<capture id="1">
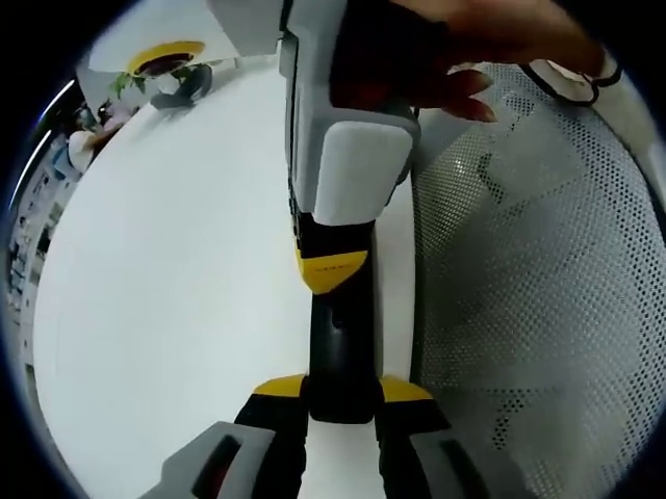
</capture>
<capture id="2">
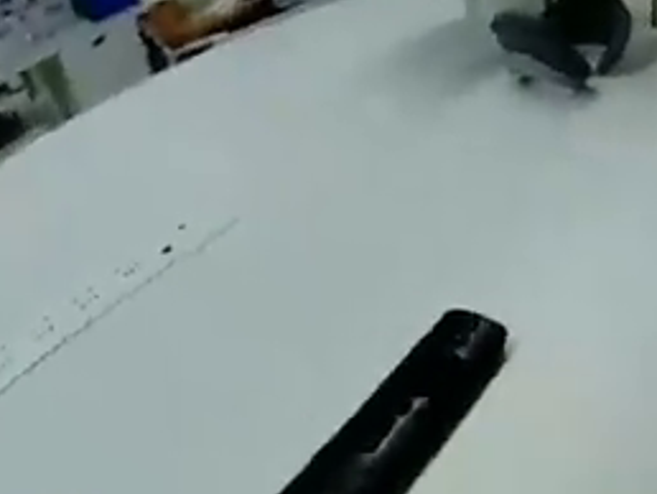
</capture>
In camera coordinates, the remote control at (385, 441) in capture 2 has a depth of 22.2 cm.
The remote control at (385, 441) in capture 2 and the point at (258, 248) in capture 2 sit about 19.8 cm from each other.
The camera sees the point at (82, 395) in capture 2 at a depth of 30.4 cm.
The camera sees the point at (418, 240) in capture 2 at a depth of 34.9 cm.
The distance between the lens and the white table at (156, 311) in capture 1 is 13.8 cm.
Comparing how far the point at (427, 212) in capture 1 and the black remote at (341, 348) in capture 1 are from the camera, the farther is the point at (427, 212) in capture 1.
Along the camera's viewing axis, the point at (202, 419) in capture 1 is 10.7 cm out.
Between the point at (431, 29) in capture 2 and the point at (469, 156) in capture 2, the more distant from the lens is the point at (431, 29) in capture 2.
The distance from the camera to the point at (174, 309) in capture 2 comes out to 35.2 cm.
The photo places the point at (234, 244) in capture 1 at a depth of 16.1 cm.
